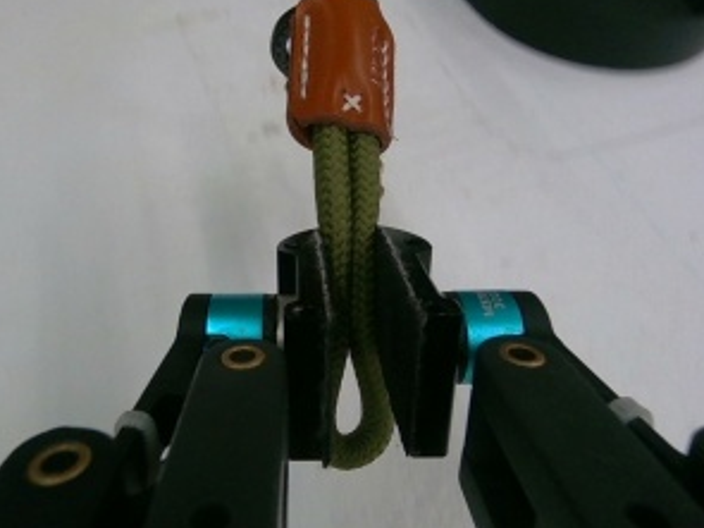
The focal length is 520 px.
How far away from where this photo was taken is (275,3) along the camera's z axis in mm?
291

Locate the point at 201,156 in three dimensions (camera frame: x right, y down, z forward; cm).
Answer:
(-6.7, -4.8, 22.6)

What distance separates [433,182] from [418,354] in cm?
16.8

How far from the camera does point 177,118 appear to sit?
23.6 centimetres

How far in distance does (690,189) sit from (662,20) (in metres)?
0.086

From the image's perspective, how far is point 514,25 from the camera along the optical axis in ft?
0.943

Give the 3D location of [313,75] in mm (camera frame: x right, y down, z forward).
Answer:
(-7, -32, 88)

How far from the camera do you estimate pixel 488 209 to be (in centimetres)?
22.8

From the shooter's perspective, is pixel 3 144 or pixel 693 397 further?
pixel 3 144

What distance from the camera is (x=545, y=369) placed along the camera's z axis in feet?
0.221

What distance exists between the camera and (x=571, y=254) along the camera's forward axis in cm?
22.0

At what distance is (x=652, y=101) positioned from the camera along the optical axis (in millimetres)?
277

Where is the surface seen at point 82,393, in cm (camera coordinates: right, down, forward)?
(-9.1, 4.3, 16.6)

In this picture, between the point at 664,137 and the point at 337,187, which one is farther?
the point at 664,137

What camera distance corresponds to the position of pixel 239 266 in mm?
198

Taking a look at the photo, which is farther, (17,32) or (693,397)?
(17,32)

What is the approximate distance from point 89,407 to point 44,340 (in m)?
0.032

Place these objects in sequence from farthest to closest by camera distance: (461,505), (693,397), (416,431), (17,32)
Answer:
(17,32), (693,397), (461,505), (416,431)

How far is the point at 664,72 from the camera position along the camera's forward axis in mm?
290

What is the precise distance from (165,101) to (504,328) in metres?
0.217

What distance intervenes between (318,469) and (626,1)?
323 mm

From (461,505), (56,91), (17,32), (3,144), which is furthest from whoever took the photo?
(17,32)

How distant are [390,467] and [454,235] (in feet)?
0.316
